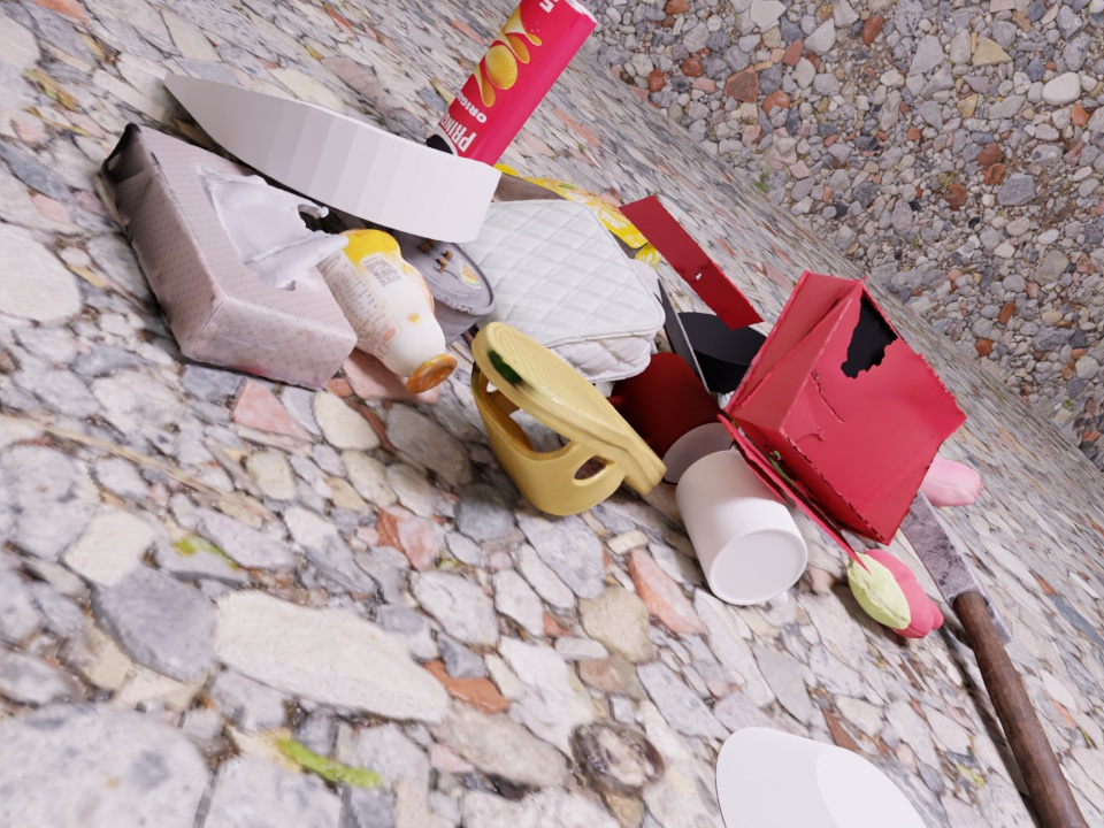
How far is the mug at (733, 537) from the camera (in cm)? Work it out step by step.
Edge pixels: (703, 457), (774, 598)
Actual size ~ 11.8 cm
Size in the image = sqrt((774 - 703)**2 + (598 - 457)**2) = 158 px
Focal length ~ 1060 px
Distance = focal length * actual size / size in the image = 1060 * 11.8 / 158 = 79.2 cm
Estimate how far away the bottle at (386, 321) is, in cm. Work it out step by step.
Edge pixels: (347, 230), (429, 390)
Actual size ~ 11.5 cm
Size in the image = sqrt((429 - 347)**2 + (390 - 230)**2) = 180 px
Distance = focal length * actual size / size in the image = 1060 * 11.5 / 180 = 67.7 cm
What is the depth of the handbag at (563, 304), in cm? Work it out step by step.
Edge pixels: (463, 245), (651, 358)
Actual size ~ 17.8 cm
Size in the image = sqrt((651 - 463)**2 + (358 - 245)**2) = 219 px
Distance = focal length * actual size / size in the image = 1060 * 17.8 / 219 = 86.2 cm
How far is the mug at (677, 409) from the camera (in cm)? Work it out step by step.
Edge pixels: (654, 354), (722, 450)
Actual size ~ 9.5 cm
Size in the image = sqrt((722 - 654)**2 + (450 - 354)**2) = 118 px
Distance = focal length * actual size / size in the image = 1060 * 9.5 / 118 = 85.3 cm
